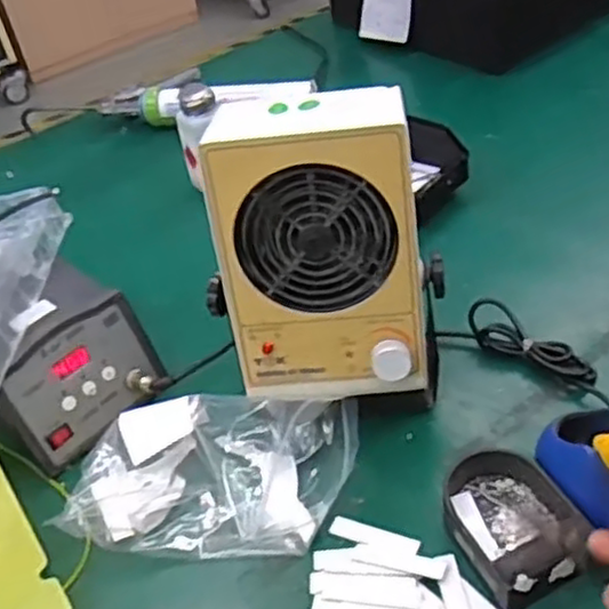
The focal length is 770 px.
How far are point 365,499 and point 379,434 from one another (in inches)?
2.36

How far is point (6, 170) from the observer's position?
102.9 centimetres

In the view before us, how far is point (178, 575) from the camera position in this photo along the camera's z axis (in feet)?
1.801

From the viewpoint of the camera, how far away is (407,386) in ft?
1.892

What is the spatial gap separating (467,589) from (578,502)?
0.303 feet

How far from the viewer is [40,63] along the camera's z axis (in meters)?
2.674

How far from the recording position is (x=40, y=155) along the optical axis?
3.458 feet

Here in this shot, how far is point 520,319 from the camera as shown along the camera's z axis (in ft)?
2.189

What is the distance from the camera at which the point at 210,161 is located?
0.507 meters

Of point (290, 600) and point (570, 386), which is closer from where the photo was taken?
point (290, 600)

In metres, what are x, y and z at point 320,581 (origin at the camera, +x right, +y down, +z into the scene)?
(0.011, 0.184, 0.526)

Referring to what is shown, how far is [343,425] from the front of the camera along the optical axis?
59.8 cm

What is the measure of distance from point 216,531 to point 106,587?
81 mm

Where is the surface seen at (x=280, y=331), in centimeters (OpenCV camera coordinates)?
(-1.7, 1.9, 56.5)

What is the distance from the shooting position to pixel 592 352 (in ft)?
2.089

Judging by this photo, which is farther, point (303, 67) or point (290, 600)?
point (303, 67)

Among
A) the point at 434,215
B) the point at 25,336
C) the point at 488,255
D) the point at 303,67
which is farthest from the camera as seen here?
the point at 303,67

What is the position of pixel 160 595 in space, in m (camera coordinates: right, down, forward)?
(-0.097, 0.198, 0.542)

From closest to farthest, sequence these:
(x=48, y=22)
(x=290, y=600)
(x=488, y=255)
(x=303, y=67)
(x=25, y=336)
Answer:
1. (x=290, y=600)
2. (x=25, y=336)
3. (x=488, y=255)
4. (x=303, y=67)
5. (x=48, y=22)

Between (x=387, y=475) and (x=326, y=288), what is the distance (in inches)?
5.96

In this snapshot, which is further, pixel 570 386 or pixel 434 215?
pixel 434 215

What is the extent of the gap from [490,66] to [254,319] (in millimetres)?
617

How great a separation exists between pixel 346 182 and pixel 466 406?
0.222 meters
